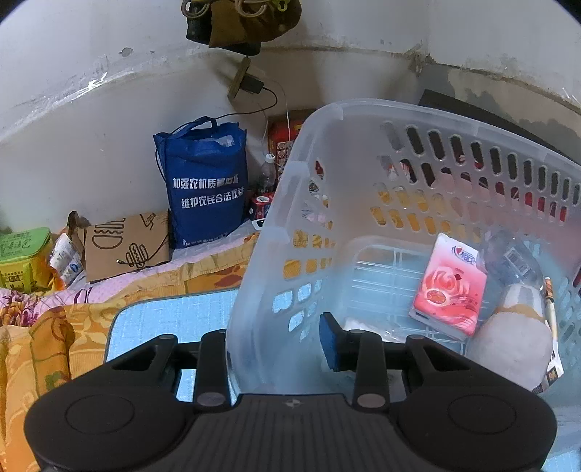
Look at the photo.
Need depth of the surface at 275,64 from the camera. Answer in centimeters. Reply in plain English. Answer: Judging by eye, the surface at 275,64 is 71.1 cm from the camera.
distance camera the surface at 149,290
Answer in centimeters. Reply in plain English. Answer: Looking through the camera, the surface at 149,290 is about 62.7 cm away.
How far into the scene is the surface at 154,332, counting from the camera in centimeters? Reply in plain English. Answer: Measured from the camera, the surface at 154,332 is 22.2 cm away.
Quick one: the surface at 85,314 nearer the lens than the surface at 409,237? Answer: no
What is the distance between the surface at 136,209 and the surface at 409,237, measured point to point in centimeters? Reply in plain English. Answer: The direct distance between the surface at 136,209 and the surface at 409,237 works out to 85.9 cm.
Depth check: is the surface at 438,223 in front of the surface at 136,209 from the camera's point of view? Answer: yes
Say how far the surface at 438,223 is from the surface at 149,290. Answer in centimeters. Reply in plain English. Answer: The direct distance between the surface at 438,223 and the surface at 149,290 works out to 65.3 cm.
